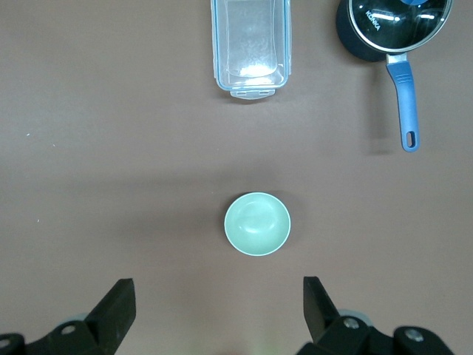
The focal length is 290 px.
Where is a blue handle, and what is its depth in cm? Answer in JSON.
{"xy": [400, 70], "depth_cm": 50.6}
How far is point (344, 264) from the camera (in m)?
0.647
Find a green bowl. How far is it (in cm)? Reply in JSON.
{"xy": [256, 223], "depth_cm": 62.9}
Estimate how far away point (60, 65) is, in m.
0.595
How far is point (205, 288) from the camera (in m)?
0.664
